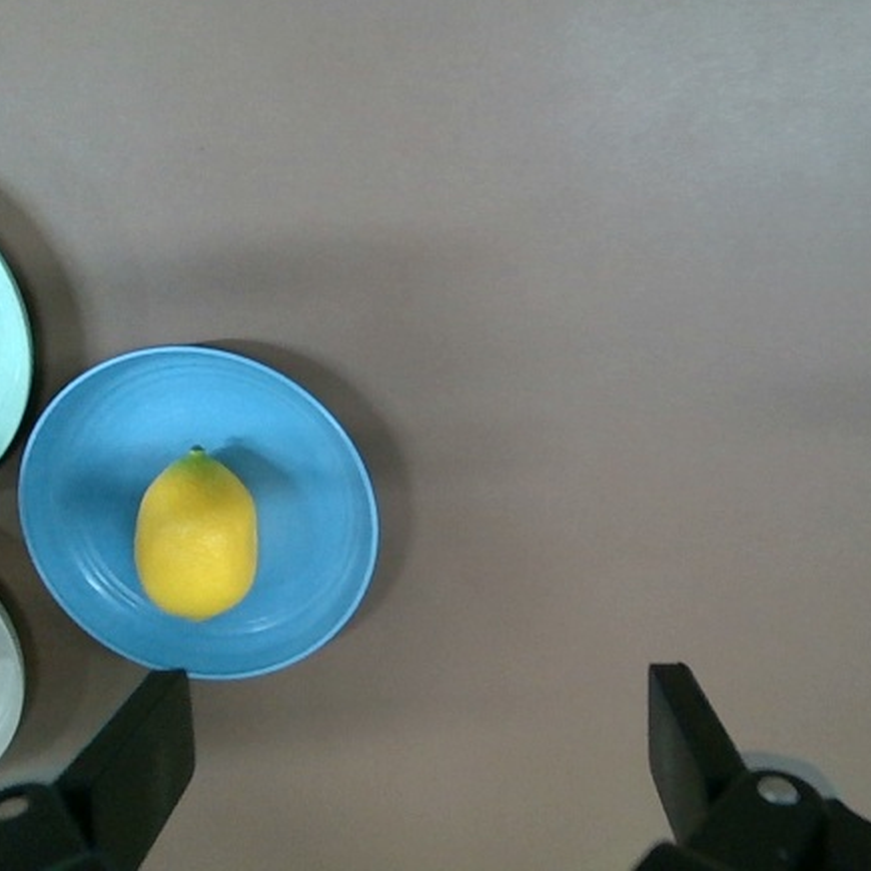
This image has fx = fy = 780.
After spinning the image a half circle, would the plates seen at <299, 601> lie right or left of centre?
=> right
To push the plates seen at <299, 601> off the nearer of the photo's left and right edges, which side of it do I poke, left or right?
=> right
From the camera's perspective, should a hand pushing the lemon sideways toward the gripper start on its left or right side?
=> left
